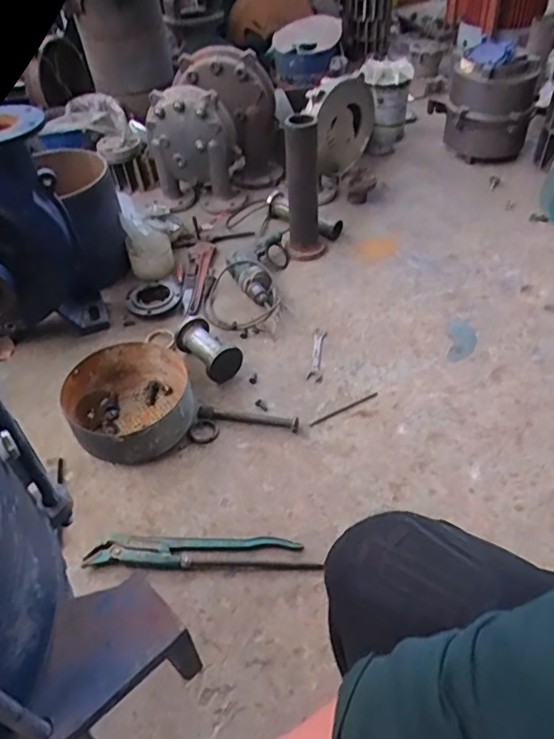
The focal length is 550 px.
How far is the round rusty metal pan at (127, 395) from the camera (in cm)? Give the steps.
Edges: (60, 402), (195, 402)
Physical size ≈ 28.3 cm
Size in the image = 195 - 60 = 135 px
Distance = focal length × physical size / size in the image = 550 × 28.3 / 135 = 115.3 cm
